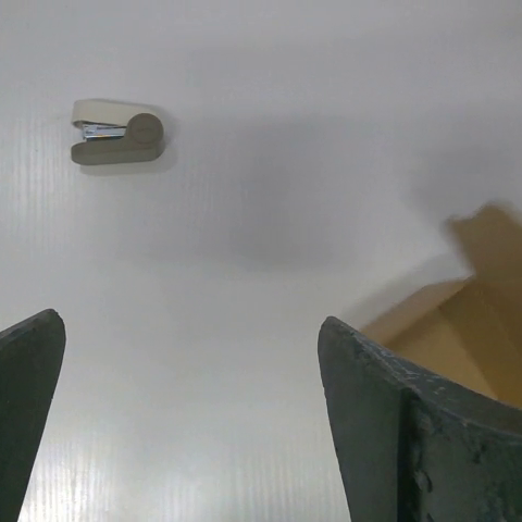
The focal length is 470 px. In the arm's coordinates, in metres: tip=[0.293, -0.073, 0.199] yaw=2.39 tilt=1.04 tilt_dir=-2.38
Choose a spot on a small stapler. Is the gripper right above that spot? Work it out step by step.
Small stapler: pixel (117, 133)
Where the gripper would land: (175, 327)
Gap right in the picture ≈ -0.044 m
Gap up in the picture ≈ 0.132 m
Picture right, in the arm's axes = (cos(yaw), sin(yaw)) = (cos(2.39), sin(2.39)) = (-0.731, 0.683)
Picture up, in the arm's axes = (-sin(yaw), cos(yaw)) = (-0.683, -0.731)
Move = gap right × picture right + gap up × picture up = -0.044 × (-0.731, 0.683) + 0.132 × (-0.683, -0.731) = (-0.058, -0.127) m
Target = tip + move = (0.293, -0.073) + (-0.058, -0.127) = (0.235, -0.200) m
Length of the move = √((-0.058)² + (-0.127)²) = 0.140 m
Lined up (within 0.02 m)? 0.140 ≥ 0.02, so no
